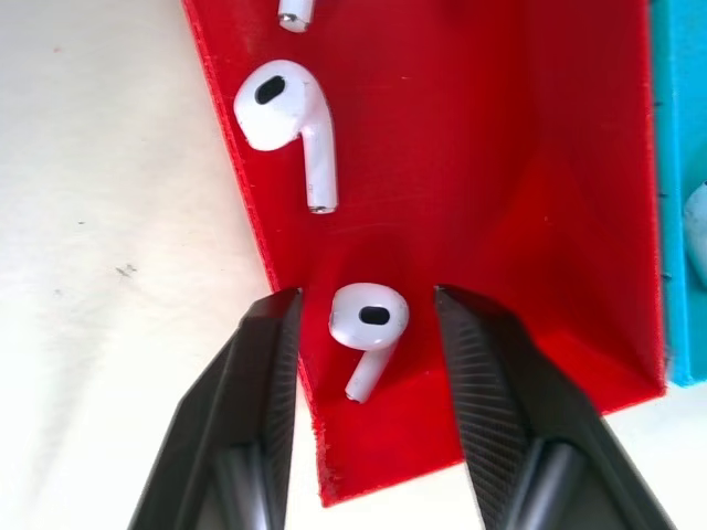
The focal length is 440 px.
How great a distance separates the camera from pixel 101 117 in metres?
0.105

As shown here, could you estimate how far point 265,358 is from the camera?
0.069m

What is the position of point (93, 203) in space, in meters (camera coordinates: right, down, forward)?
(-0.065, -0.015, 0.110)

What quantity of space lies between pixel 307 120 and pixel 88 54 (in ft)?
0.183

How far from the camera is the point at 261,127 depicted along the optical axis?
93 mm

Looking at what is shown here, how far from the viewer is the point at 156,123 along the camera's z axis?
106mm

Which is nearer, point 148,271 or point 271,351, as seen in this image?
point 271,351

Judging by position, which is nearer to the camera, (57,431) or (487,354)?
(487,354)

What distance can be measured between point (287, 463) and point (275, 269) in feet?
0.170

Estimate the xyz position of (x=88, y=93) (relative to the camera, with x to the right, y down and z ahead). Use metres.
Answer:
(-0.062, -0.041, 0.104)

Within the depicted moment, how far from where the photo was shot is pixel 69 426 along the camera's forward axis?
12.0cm

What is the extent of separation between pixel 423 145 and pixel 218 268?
0.063m

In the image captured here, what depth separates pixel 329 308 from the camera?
117 mm

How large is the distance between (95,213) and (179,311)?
0.033 m

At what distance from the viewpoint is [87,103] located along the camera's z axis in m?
0.104

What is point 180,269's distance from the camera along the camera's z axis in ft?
0.380

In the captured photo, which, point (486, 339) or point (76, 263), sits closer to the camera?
point (486, 339)

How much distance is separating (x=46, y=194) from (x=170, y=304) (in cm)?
4.0

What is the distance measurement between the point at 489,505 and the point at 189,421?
0.049 m

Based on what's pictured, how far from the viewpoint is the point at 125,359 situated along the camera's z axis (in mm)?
119

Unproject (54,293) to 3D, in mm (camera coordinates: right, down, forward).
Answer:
(-77, 8, 113)
